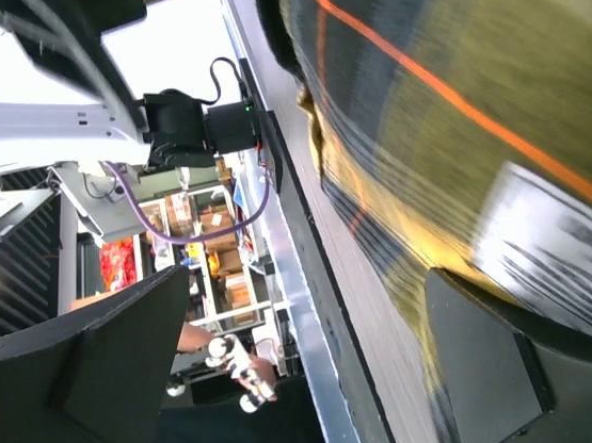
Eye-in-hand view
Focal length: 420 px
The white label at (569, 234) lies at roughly 7.8 cm from the camera.
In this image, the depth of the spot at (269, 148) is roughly 50.3 cm.
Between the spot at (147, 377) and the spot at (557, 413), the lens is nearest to the spot at (557, 413).
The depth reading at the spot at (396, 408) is 26.5 cm.
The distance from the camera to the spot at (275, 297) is 101.4 cm.
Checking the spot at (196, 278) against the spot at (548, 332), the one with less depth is the spot at (548, 332).
